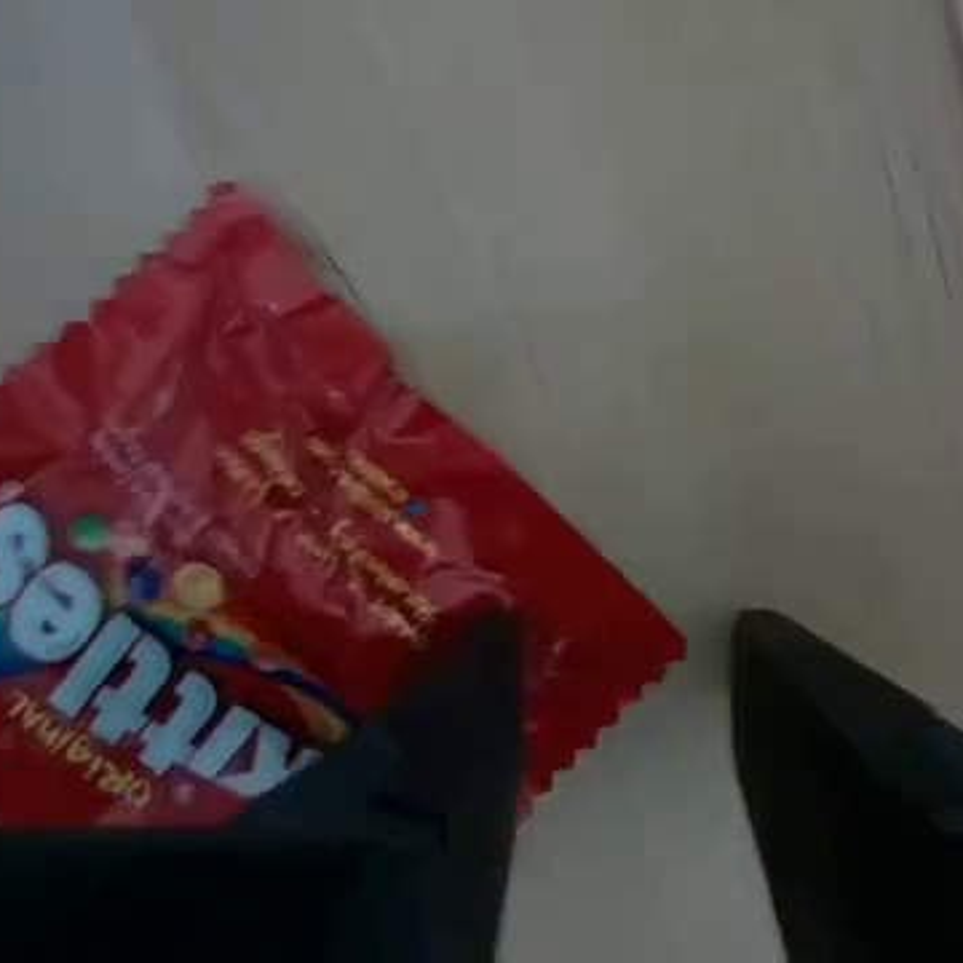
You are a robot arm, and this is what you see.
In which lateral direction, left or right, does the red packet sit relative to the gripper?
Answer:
Left.
